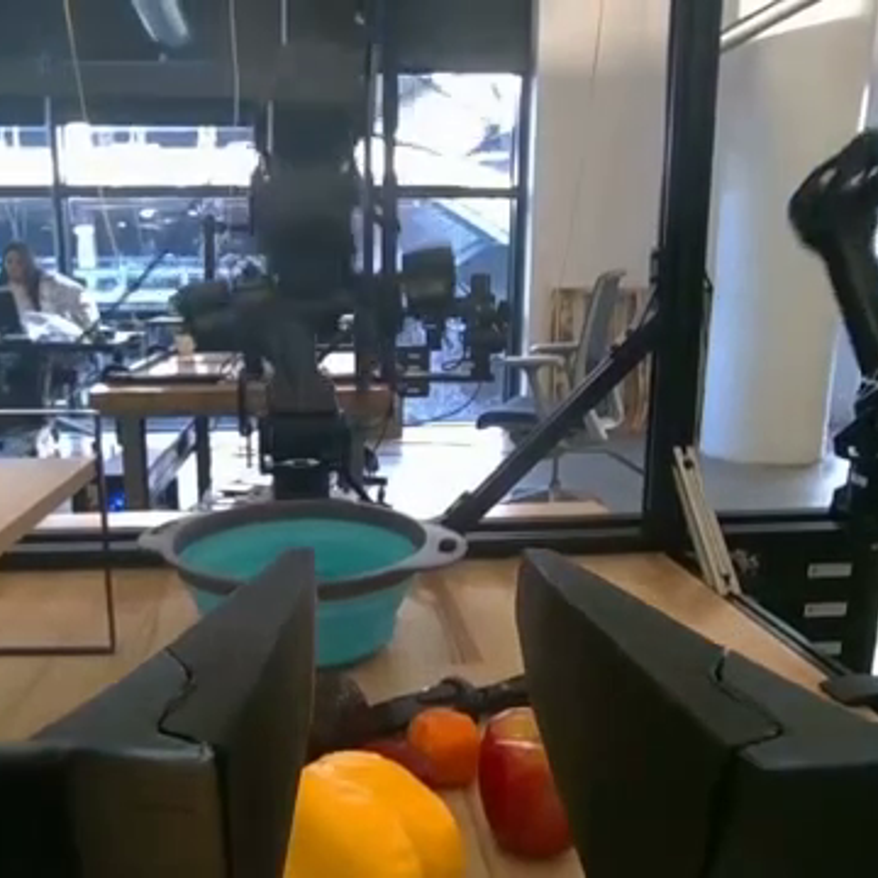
| required lateral move for the small orange at (442, 730) | Right |
| approach-axis distance from fingertips to the small orange at (442, 730) | 0.248 m |
| Image-frame vertical shift to point the jaws at the small orange at (442, 730) | Down |
